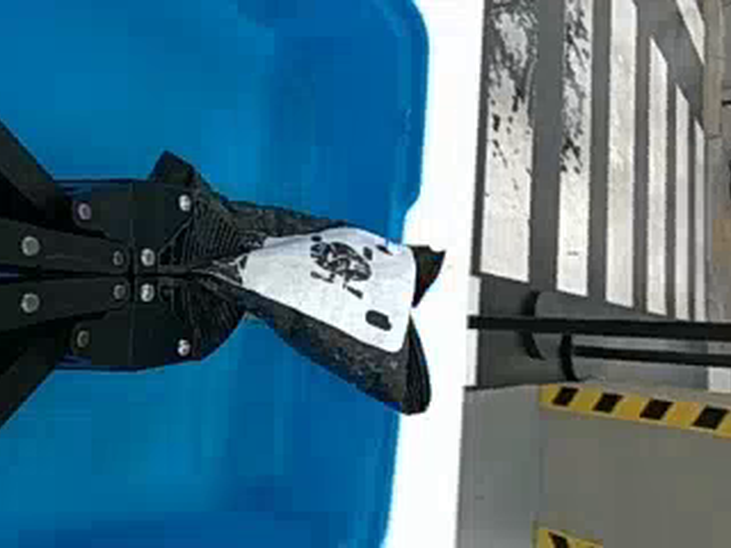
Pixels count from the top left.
Say the depth of the spot at [510, 293]. Give it in metres.
2.08 meters.
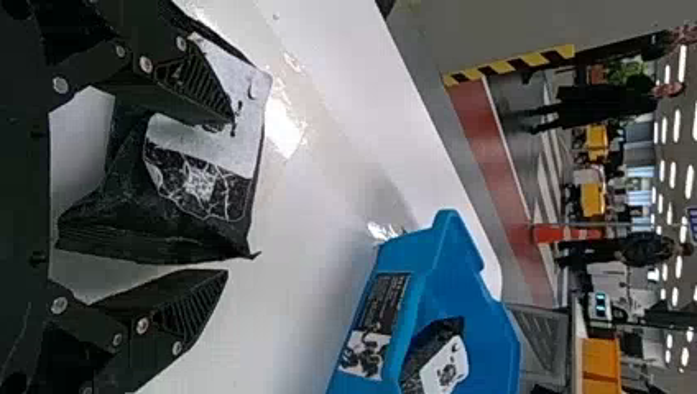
Say the depth of the spot at [341, 160]. Give it in metres.
0.32 meters.
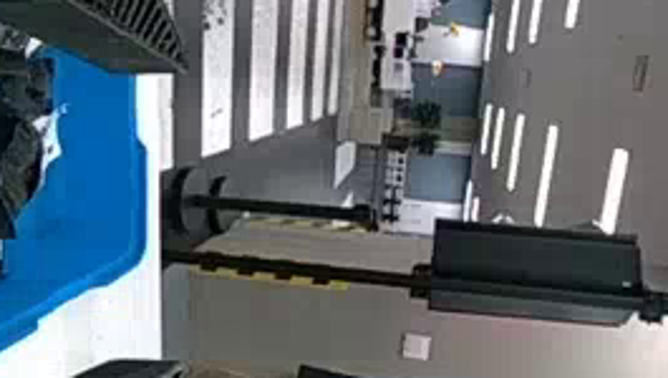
Say the depth of the spot at [462, 187]. Give it in metres.
10.22 meters.
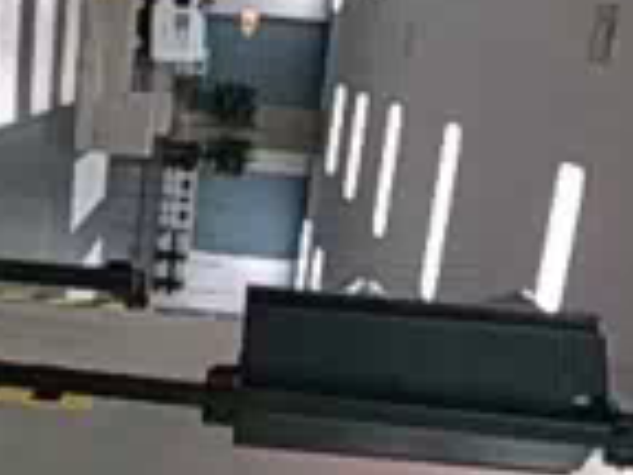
Say the depth of the spot at [512, 442]. Give it in metres.
1.94 meters.
